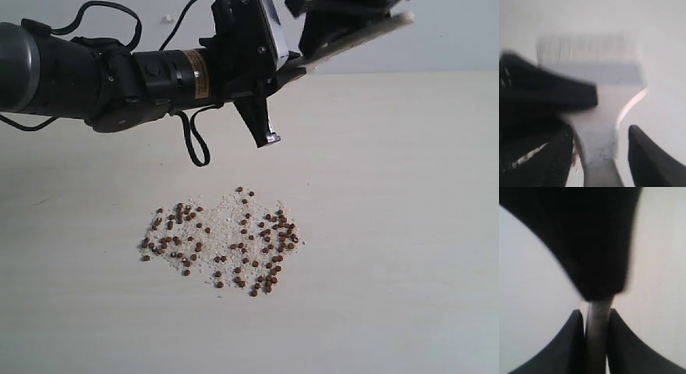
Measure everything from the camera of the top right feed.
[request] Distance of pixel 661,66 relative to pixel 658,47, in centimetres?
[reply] That's roughly 3.7cm.
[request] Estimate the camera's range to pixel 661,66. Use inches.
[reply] The camera is 13.9in from pixel 661,66.
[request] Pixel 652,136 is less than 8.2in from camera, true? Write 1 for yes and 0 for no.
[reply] 0
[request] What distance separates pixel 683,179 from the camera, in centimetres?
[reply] I'd say 6.6cm.
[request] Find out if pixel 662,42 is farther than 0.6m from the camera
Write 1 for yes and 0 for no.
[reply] 0
